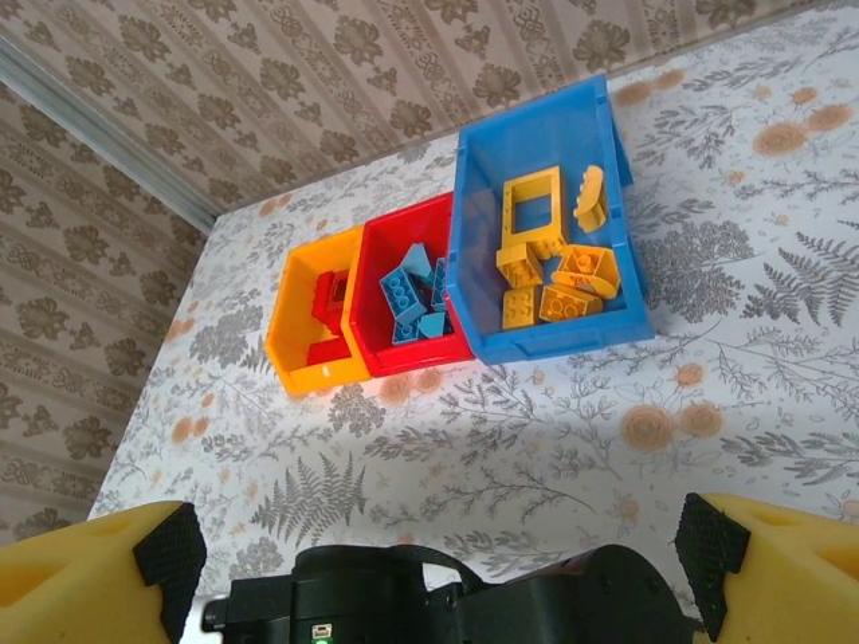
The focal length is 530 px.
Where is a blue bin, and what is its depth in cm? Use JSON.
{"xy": [565, 128], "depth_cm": 52.5}
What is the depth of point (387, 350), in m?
0.542
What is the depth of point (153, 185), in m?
0.955
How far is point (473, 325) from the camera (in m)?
0.463
